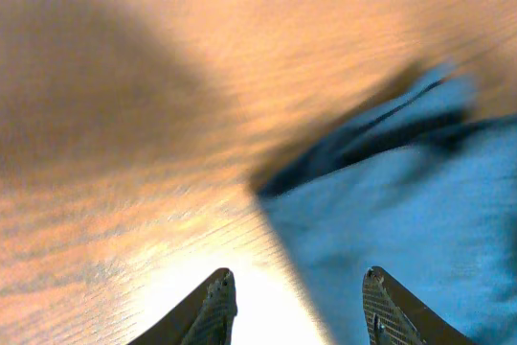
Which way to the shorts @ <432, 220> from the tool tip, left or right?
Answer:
right
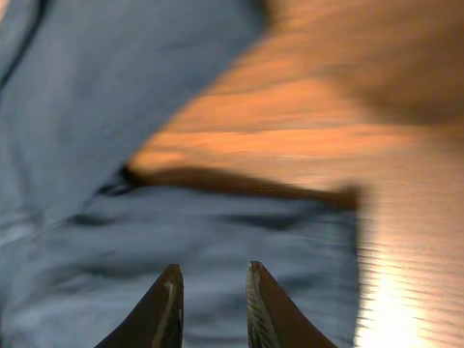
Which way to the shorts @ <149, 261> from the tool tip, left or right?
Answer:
left
